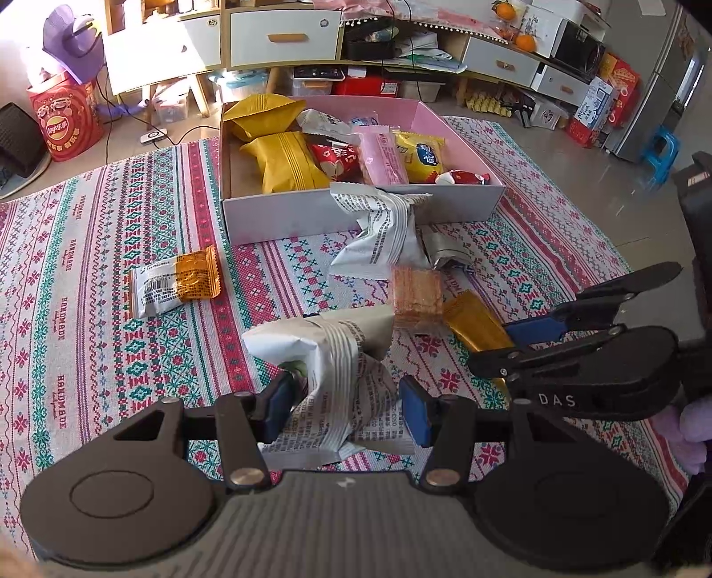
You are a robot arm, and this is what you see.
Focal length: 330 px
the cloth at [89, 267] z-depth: 0.22 meters
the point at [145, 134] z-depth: 0.88 meters
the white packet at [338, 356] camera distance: 0.12 meters
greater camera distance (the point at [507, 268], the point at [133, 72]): The point at [133, 72]
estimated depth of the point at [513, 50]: 1.02 meters
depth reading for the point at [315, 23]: 0.79 meters
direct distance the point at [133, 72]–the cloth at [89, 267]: 0.97 meters
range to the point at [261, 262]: 0.25 meters
